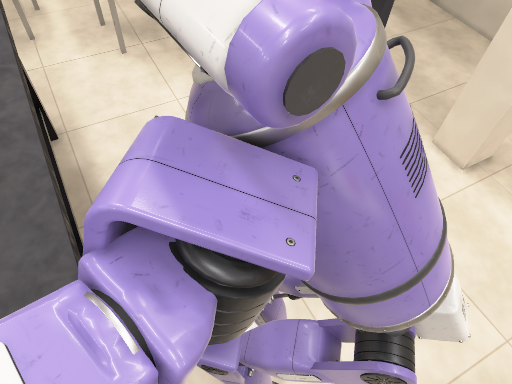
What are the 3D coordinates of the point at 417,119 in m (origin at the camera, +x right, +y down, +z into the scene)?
(0.909, -0.408, 2.166)

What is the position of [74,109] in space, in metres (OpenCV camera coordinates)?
(-0.975, -0.443, 2.066)

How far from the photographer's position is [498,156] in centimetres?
202.5

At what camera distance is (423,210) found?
434 millimetres

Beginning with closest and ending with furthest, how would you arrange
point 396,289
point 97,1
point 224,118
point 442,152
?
point 224,118, point 396,289, point 442,152, point 97,1

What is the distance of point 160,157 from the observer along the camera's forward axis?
0.878ft

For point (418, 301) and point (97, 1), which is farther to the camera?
point (97, 1)

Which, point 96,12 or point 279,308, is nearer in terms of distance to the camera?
point 279,308

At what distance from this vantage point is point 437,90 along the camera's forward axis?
7.656 ft

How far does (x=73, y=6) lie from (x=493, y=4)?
9.439 feet

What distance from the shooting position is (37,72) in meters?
2.23

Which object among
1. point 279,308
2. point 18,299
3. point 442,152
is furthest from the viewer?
point 442,152

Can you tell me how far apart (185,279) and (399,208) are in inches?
9.66

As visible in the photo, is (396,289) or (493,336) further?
(493,336)

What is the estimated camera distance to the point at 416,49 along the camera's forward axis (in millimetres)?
2588

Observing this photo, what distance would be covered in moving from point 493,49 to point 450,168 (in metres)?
0.59

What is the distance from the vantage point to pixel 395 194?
39.1 cm

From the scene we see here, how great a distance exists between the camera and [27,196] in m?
0.76

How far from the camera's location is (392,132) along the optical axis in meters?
0.36

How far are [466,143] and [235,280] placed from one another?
1930 millimetres

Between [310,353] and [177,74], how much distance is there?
1.95 metres

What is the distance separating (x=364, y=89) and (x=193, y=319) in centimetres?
22.7

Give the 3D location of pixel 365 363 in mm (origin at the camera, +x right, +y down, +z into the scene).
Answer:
(181, 284, 637)
